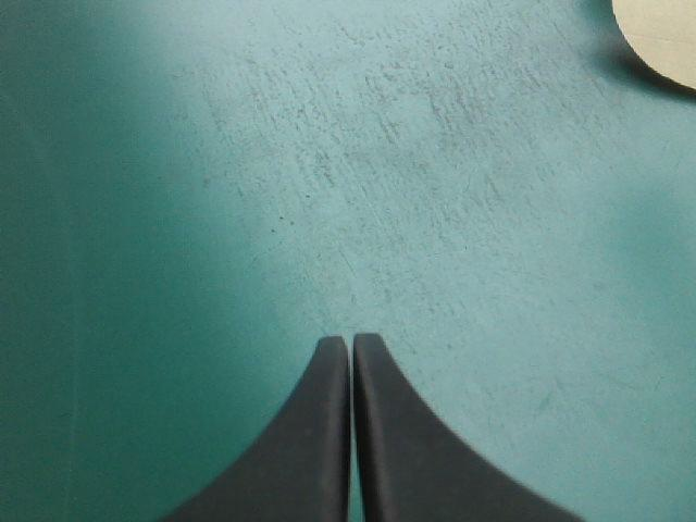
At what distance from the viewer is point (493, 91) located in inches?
19.64

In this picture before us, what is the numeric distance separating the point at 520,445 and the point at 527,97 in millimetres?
301

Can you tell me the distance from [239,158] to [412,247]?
0.175 metres

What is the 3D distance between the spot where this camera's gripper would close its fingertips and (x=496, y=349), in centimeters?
29.7

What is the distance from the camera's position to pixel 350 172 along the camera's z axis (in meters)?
0.468

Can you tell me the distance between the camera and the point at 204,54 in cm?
54.1

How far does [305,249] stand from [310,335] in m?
0.072

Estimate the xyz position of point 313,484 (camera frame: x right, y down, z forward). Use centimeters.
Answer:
(-0.4, 3.0, 6.5)

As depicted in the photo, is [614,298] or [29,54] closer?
[614,298]

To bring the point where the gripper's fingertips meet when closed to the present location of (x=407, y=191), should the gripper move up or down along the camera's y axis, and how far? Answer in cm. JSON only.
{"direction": "up", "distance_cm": 6.8}

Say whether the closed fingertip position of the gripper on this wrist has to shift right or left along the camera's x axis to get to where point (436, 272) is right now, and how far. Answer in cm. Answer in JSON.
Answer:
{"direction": "right", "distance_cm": 7.1}

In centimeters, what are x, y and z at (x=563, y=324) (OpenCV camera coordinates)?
(16.1, 6.6, 39.7)

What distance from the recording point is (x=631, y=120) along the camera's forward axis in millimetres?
475

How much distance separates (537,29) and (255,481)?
55.4 cm

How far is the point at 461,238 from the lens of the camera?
433 mm

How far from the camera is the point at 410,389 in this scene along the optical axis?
92mm

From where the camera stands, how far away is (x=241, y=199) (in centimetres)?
46.2

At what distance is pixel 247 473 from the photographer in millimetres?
69

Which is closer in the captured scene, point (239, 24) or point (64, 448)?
point (64, 448)

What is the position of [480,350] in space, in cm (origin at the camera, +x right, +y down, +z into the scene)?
(9.9, 8.5, 39.2)

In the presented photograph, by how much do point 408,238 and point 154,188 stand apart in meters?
0.225

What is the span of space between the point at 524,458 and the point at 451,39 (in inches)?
15.02

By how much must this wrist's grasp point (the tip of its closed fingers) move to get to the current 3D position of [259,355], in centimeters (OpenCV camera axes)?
(-6.4, 5.8, 27.9)

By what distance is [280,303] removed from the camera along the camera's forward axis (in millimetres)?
416

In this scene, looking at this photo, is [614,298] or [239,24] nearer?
[614,298]
